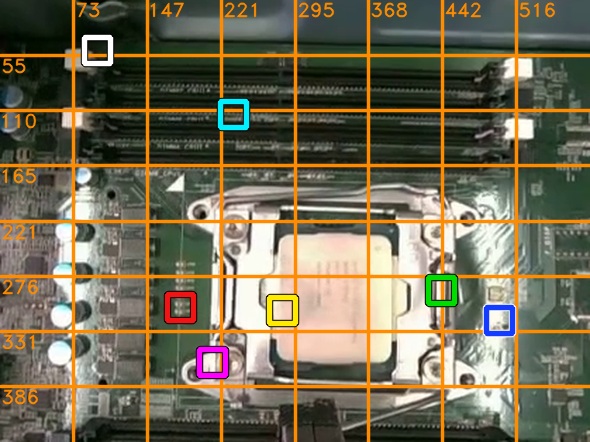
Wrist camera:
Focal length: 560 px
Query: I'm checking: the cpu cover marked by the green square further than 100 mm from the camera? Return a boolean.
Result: true
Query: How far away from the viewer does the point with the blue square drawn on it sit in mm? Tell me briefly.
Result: Roughly 198 mm.
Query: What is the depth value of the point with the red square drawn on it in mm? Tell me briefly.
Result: Depth: 194 mm.
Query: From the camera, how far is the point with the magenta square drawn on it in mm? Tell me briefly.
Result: Around 189 mm.
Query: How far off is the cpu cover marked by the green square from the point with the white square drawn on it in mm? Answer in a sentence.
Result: That's roughly 148 mm.
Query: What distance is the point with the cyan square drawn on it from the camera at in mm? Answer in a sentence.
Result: It's about 199 mm away.
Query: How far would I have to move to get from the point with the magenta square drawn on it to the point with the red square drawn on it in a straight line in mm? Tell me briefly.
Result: Roughly 22 mm.
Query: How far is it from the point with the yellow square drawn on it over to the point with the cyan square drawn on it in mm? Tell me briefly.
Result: Around 71 mm, point to point.
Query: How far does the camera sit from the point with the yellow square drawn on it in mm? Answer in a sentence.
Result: It's 188 mm away.
